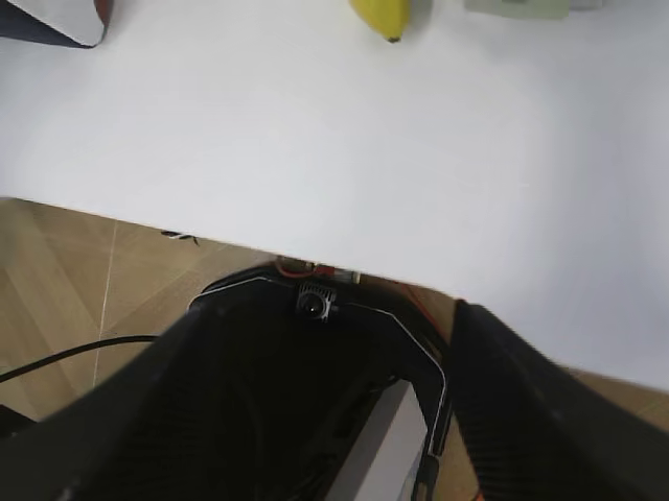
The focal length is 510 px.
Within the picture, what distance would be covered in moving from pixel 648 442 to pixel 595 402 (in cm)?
1.1

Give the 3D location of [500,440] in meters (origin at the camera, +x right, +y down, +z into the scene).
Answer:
(0.029, 0.037, 0.092)

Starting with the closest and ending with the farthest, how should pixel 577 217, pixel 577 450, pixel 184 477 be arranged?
1. pixel 577 450
2. pixel 184 477
3. pixel 577 217

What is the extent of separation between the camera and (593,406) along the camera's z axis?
7.7cm

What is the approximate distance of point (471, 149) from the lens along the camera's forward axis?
0.293 meters

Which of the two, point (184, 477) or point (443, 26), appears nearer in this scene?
point (184, 477)

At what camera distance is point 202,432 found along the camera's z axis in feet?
0.355

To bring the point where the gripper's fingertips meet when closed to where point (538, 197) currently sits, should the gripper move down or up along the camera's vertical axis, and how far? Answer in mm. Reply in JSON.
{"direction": "up", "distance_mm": 44}

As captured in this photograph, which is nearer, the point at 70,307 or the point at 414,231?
the point at 414,231

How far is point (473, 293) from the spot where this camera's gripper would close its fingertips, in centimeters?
19.2

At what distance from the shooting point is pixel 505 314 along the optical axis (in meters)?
0.292

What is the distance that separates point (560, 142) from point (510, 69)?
1.93 inches

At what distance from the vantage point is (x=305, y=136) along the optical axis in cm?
32.2

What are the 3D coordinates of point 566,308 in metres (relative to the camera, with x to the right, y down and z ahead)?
(0.125, 0.042, 0.282)

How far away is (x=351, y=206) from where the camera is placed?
0.315 m

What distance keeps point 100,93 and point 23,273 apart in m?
1.291

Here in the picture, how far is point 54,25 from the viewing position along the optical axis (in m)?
0.311

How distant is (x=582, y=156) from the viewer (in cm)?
27.7

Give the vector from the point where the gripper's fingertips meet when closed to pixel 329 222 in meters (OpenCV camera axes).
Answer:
(-0.003, -0.031, 0.198)

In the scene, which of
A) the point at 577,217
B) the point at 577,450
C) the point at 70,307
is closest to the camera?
the point at 577,450

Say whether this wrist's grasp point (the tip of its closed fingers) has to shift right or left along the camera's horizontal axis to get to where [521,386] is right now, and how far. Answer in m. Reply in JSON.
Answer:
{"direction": "right", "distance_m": 0.031}

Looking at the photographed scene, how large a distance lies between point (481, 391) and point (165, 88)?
0.315m

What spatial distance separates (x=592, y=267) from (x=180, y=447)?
247 millimetres

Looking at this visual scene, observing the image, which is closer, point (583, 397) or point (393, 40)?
point (583, 397)

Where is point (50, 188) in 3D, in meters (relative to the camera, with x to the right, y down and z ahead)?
(-0.211, -0.032, 0.381)

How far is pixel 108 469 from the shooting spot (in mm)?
65

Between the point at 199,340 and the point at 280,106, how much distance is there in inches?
9.61
